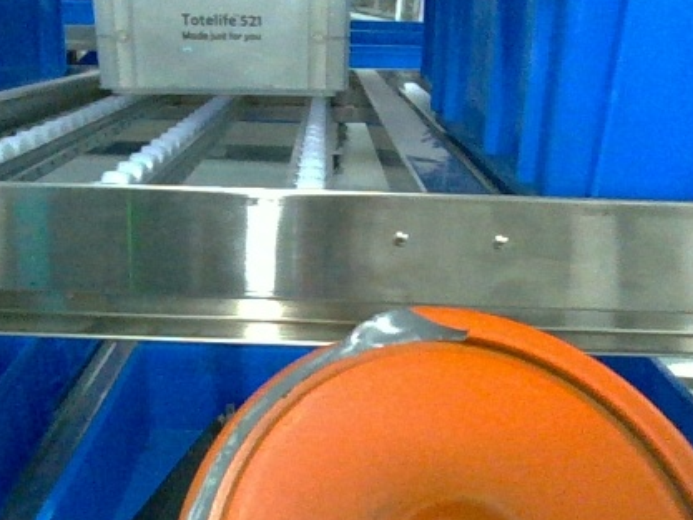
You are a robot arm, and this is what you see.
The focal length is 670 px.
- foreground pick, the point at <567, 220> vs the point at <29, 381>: point at <567, 220>
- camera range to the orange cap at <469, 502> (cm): 8
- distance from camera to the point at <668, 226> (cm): 39
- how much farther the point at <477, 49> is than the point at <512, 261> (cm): 19
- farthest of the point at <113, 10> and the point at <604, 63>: point at <113, 10>
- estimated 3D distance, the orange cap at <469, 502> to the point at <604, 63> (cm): 35
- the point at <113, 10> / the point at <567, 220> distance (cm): 82
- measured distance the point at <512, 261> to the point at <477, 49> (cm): 26
